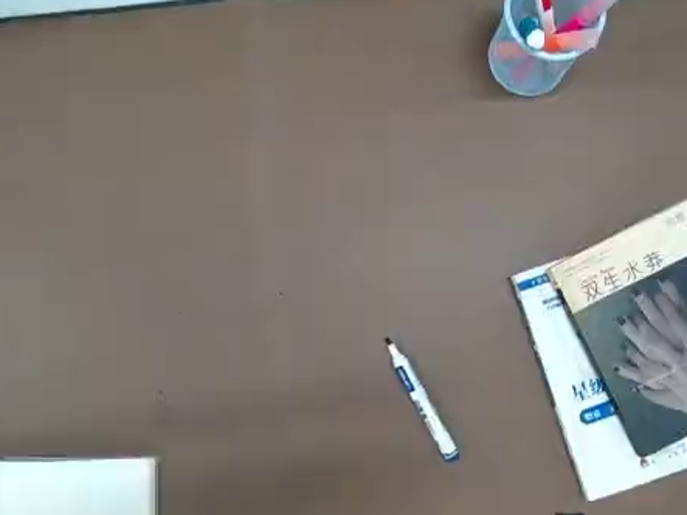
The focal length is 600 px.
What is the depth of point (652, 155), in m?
0.618
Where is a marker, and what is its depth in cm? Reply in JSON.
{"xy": [411, 383], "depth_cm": 59.4}
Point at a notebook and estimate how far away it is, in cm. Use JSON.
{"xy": [670, 329], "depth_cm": 59.0}
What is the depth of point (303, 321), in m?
0.604
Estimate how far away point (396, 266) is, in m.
0.608
